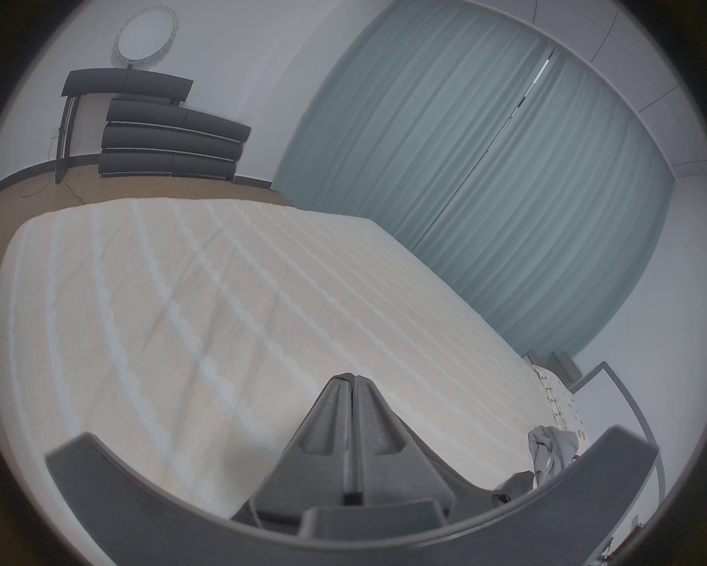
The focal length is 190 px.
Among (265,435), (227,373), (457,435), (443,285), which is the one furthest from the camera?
(443,285)

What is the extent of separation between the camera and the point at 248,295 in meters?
0.254

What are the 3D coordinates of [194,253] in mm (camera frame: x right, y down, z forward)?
(-248, -46, 243)

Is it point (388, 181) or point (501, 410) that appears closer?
point (501, 410)

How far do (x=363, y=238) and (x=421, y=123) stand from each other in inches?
46.28

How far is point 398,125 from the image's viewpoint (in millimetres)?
1208

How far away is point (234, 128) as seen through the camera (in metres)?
1.148

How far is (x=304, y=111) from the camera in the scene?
1.454 m

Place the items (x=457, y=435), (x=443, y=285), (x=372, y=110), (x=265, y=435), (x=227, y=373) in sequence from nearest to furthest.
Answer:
(x=265, y=435) < (x=227, y=373) < (x=457, y=435) < (x=443, y=285) < (x=372, y=110)

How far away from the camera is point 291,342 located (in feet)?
0.784

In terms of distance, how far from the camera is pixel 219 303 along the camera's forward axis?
21.6 centimetres

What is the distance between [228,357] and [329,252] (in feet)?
1.203

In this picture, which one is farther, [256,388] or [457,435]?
[457,435]

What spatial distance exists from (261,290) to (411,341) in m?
0.315

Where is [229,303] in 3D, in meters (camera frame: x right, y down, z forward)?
(-0.164, 0.026, 0.226)

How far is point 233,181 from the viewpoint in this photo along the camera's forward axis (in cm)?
155.7

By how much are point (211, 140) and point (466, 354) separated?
210.1 cm

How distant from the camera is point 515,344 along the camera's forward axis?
1.205 meters

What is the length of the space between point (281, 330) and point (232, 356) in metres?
0.075

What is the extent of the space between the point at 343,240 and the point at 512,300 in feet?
4.418

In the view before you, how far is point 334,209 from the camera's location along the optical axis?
163.8cm

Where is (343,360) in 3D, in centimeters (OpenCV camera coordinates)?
(-1.5, 11.2, 26.3)

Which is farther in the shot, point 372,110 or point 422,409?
point 372,110
